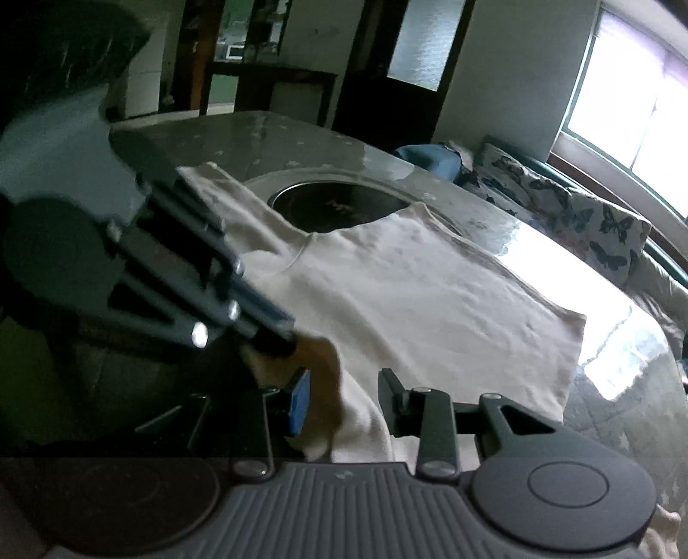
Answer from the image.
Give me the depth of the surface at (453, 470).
About 55 mm.
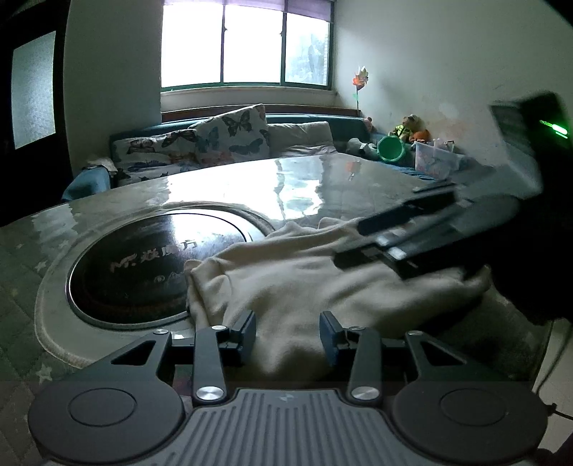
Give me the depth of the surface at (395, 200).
About 462 mm.
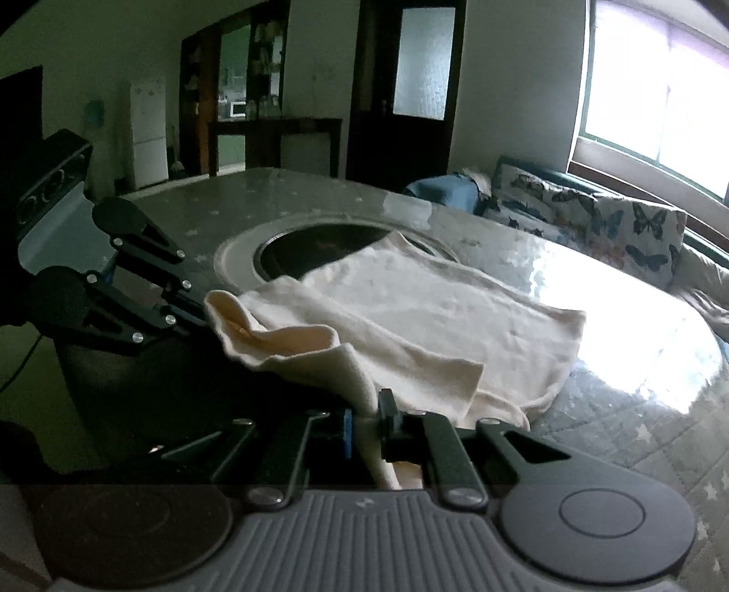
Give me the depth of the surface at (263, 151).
About 2974 mm.
